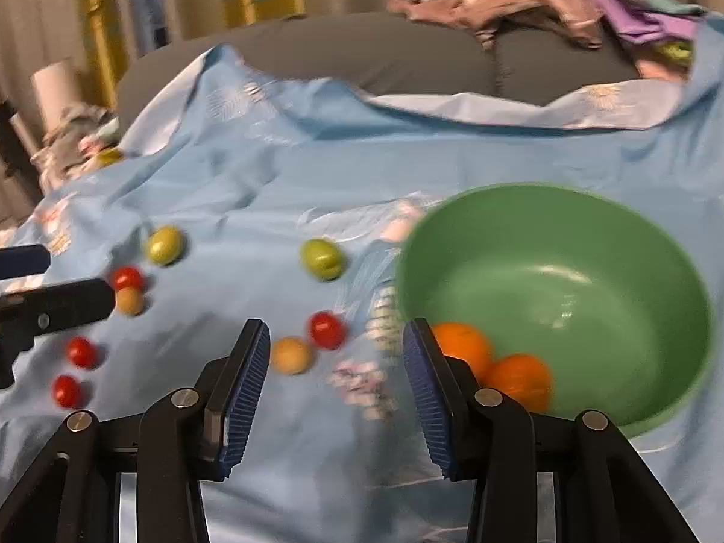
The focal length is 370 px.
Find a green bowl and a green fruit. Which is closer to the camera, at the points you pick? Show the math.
Green bowl: pixel (567, 277), depth ≈ 26.0 cm
Green fruit: pixel (322, 258), depth ≈ 30.8 cm
Depths: 26.0 < 30.8
Closer to the camera: green bowl
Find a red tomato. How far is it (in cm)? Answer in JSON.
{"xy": [326, 329], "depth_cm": 24.7}
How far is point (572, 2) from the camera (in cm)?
41.2
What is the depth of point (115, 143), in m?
0.742
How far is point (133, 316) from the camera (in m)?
0.301
